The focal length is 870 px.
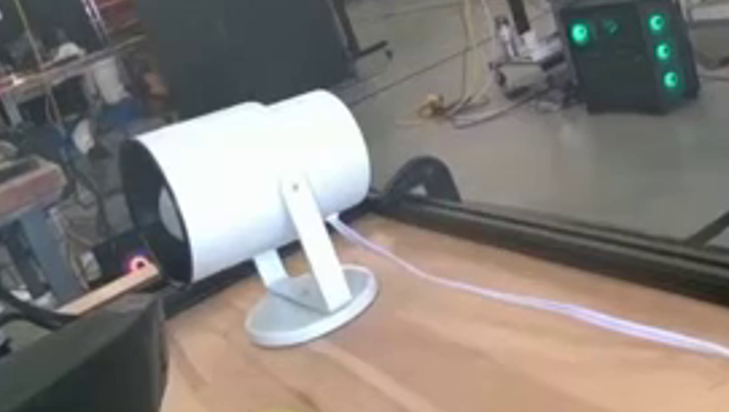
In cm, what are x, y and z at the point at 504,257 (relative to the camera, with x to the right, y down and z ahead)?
(10.1, 3.7, 62.0)

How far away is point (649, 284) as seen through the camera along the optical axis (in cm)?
51.0

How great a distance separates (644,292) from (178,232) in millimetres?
308

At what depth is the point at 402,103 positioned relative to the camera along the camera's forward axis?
4273 millimetres

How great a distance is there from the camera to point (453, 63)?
4235 millimetres

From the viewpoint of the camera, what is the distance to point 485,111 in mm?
3997

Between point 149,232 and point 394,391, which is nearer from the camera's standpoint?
point 394,391

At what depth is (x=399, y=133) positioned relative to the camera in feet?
13.401

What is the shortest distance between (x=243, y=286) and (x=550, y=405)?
376 millimetres

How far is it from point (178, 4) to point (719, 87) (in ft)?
7.939

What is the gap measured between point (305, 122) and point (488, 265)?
16.5 centimetres

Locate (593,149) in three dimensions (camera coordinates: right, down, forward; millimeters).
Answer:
(819, -202, 3061)

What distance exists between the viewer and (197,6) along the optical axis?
4082mm

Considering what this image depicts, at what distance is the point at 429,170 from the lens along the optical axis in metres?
0.804

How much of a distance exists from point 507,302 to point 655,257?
0.097 meters

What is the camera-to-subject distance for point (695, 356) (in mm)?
427

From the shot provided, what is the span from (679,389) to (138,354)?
0.363 metres

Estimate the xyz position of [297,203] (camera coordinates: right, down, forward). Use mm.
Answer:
(-45, -2, 593)

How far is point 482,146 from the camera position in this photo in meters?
3.514
